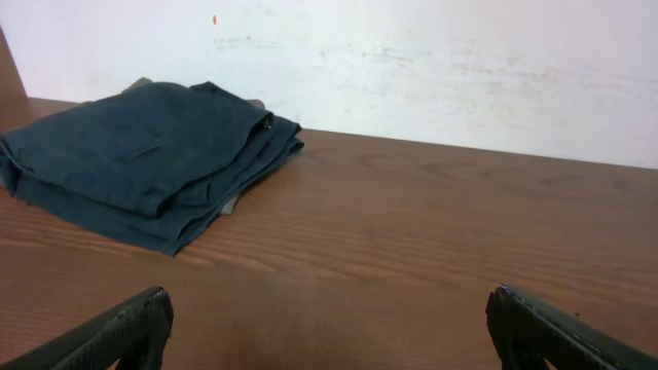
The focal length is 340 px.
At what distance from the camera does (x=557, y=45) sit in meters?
0.520

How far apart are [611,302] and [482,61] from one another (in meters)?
0.380

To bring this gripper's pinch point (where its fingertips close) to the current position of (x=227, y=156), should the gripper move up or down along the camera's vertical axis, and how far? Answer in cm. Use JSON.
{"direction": "up", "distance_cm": 6.9}

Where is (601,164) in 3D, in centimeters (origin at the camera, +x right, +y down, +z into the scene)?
(50.7, -3.9, 62.0)

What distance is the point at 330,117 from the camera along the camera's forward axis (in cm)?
59.6

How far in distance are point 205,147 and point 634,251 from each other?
1.779 feet

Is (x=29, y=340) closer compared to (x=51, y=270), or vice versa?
(x=29, y=340)

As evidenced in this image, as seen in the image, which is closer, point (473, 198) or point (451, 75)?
point (473, 198)

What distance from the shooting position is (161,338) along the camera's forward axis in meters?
0.092

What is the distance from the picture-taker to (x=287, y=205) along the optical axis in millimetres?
407

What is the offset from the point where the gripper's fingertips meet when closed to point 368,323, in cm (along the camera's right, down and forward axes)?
(3.2, 8.2, 18.5)

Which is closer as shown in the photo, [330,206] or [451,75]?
[330,206]

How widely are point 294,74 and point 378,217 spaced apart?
29.5 centimetres

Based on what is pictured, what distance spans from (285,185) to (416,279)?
208 millimetres

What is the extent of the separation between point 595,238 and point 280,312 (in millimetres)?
403

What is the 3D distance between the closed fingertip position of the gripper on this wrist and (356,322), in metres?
0.202

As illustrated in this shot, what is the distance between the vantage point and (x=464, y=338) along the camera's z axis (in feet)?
0.906

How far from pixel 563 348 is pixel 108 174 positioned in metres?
0.398

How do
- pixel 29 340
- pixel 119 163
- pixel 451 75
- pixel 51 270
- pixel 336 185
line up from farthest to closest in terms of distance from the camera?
1. pixel 451 75
2. pixel 336 185
3. pixel 119 163
4. pixel 51 270
5. pixel 29 340

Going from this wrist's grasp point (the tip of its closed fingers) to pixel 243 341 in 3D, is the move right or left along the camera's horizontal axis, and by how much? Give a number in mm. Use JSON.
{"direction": "left", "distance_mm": 67}

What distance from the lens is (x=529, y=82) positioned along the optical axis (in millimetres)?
550

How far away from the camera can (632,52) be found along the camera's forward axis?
522 mm

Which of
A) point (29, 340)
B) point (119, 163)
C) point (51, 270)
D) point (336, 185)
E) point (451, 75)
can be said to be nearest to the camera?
point (29, 340)

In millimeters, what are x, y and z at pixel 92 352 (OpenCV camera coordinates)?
(-48, 34, 67)

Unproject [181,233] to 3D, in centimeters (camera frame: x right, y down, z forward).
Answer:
(-14.9, 4.8, 33.1)

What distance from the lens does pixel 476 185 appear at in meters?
0.501

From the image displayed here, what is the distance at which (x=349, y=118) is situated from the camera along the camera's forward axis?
1.953 feet
